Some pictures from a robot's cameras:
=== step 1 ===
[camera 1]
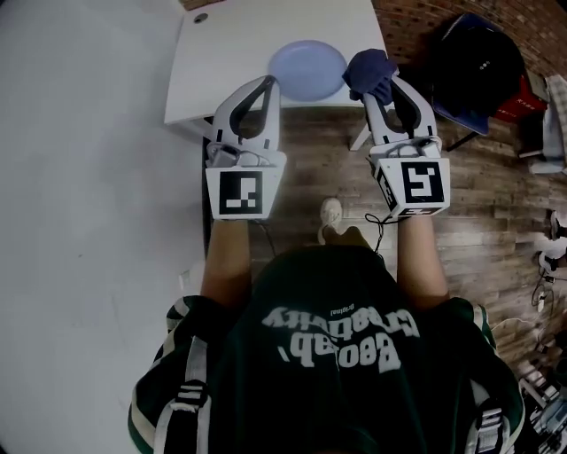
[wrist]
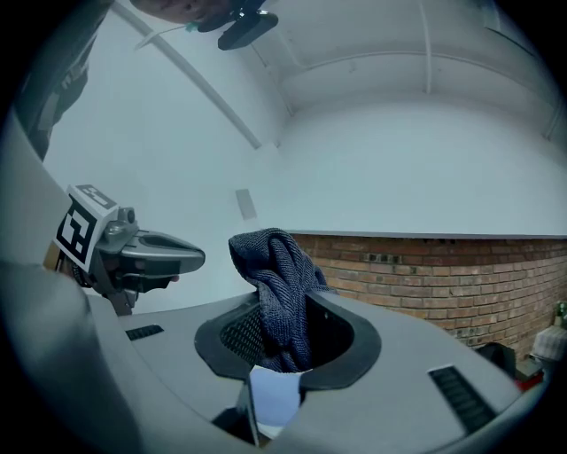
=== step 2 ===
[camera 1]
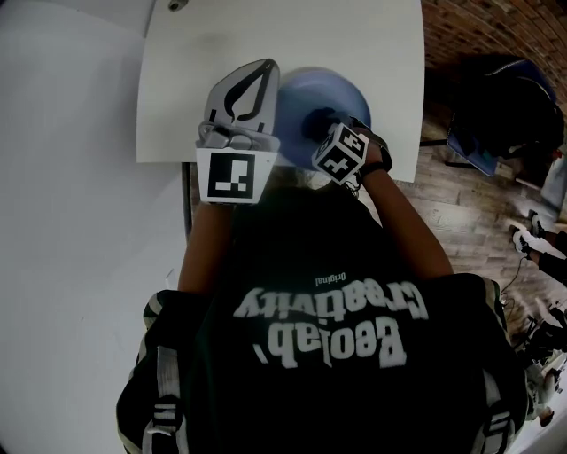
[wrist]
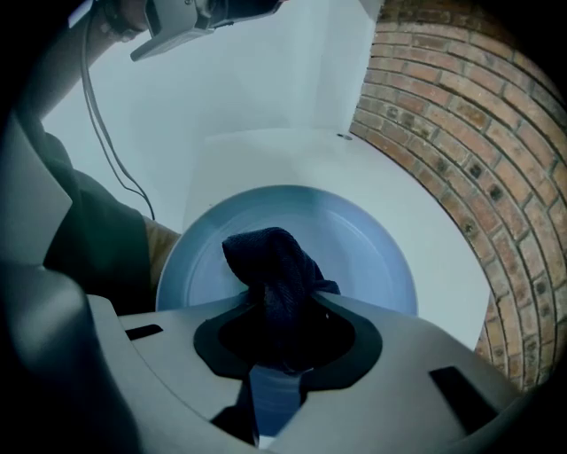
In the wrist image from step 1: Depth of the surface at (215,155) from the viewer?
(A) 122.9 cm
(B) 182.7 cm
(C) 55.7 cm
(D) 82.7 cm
D
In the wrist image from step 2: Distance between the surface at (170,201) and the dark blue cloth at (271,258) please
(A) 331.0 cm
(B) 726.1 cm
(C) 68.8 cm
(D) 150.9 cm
C
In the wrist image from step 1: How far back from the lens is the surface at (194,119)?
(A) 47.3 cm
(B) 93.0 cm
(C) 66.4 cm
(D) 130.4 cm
C
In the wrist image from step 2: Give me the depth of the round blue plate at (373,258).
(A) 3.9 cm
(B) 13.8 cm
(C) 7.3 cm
B
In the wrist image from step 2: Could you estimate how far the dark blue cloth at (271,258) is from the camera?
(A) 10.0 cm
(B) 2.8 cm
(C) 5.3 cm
A
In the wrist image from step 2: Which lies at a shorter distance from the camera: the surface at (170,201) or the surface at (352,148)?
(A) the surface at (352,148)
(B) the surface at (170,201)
A
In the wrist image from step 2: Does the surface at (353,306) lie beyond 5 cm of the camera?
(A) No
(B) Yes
B
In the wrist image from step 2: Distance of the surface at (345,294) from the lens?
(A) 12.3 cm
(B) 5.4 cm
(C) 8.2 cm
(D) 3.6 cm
A
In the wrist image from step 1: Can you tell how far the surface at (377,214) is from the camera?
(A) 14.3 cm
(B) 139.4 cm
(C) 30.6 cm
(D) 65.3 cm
D
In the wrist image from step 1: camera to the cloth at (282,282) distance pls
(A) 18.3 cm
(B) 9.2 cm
B
